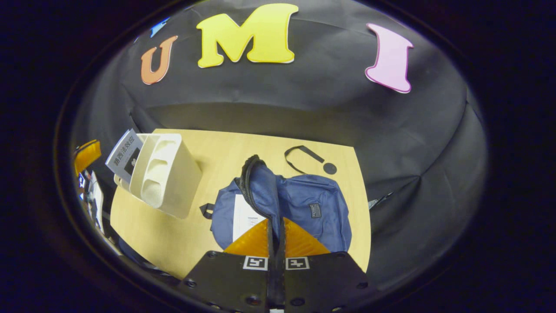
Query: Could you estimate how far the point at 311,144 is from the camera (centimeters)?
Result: Maybe 60.8 cm.
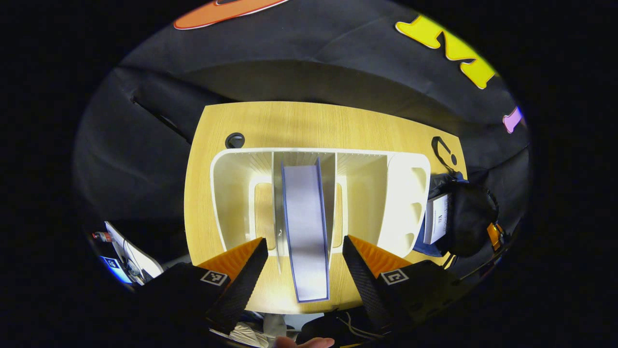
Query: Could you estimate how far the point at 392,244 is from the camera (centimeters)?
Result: Maybe 22.6 cm.
